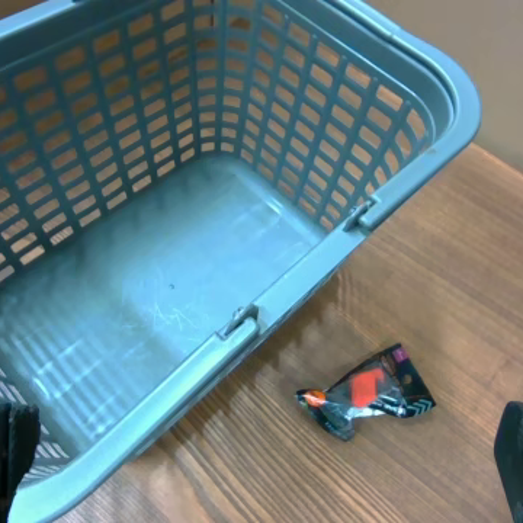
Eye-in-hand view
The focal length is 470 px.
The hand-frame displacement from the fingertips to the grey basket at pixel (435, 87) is 13.1 cm right, 3.5 cm up and 30.8 cm forward.
